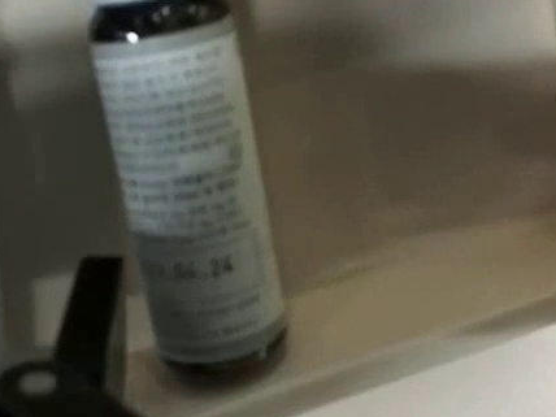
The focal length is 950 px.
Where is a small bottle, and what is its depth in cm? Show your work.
Position in the image: (164, 33)
Edge pixels: (115, 155), (251, 127)
Apparent size = sqrt((251 - 115)^2 + (155 - 127)^2) = 139 px
True size ≈ 2.3 cm
Depth = focal length * true size / apparent size = 950 * 2.3 / 139 = 15.7 cm
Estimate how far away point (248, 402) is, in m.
0.164
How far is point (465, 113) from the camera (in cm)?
18.7
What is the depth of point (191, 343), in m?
0.164
